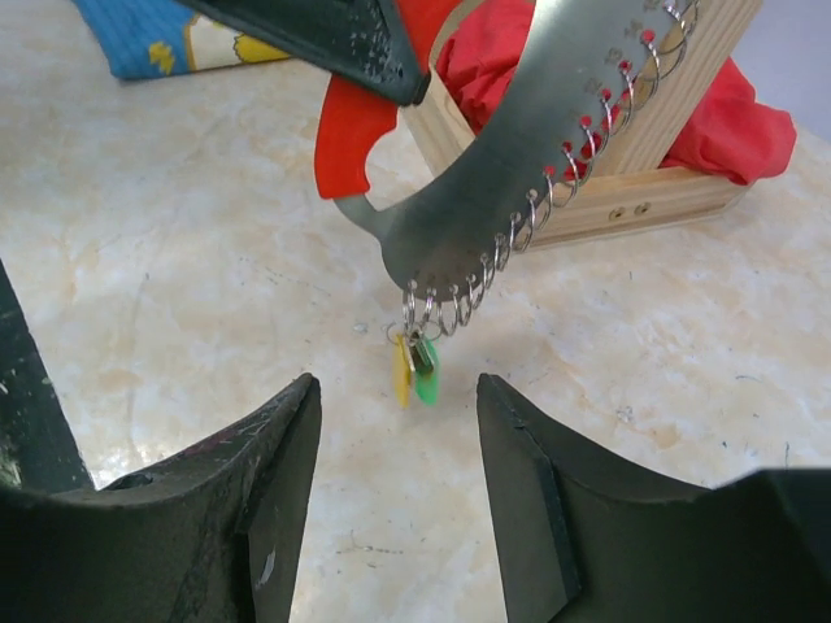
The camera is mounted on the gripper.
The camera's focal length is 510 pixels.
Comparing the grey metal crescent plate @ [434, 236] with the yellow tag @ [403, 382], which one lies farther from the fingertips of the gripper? yellow tag
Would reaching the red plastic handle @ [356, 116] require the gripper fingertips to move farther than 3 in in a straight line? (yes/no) yes
